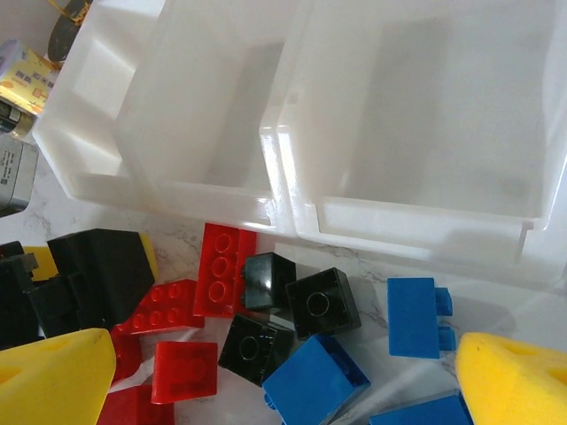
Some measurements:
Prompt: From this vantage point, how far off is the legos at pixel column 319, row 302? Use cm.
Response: ~18.9 centimeters

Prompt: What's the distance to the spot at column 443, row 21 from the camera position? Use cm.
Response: ~23.1 centimeters

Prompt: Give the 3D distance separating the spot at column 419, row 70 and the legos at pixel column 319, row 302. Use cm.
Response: ~16.3 centimeters

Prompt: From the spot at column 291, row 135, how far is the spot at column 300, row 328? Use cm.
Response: ~10.1 centimeters

